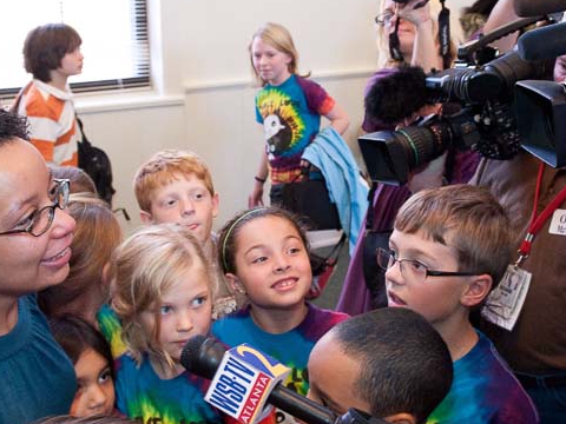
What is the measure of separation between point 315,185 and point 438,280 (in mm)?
2113

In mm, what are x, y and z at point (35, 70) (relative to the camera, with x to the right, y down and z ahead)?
(-1119, -643, 3560)

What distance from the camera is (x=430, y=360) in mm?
1174

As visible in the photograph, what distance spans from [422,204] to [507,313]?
280 mm

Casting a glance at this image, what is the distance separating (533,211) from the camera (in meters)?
1.59

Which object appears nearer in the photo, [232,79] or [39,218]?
[39,218]

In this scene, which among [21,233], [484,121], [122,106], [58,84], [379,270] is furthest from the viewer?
[122,106]

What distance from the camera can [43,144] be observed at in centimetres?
332

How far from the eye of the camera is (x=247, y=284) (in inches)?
62.9

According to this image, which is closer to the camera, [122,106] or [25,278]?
[25,278]

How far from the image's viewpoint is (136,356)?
59.7 inches

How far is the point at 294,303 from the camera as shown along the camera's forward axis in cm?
155

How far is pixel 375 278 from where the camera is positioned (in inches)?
82.3

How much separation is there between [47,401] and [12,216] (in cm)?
32

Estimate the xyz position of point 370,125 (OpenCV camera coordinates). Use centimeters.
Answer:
(24, -24, 216)

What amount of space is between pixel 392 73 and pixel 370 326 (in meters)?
1.01

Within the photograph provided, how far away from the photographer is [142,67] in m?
4.59

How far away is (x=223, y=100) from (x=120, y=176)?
0.77 m

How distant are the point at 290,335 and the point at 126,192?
9.92ft

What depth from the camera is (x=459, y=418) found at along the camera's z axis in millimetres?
1266

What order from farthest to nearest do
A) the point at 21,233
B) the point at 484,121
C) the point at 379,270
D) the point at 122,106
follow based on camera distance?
1. the point at 122,106
2. the point at 379,270
3. the point at 484,121
4. the point at 21,233

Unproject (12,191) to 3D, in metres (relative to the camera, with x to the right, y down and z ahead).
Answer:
(-0.38, -0.03, 1.11)
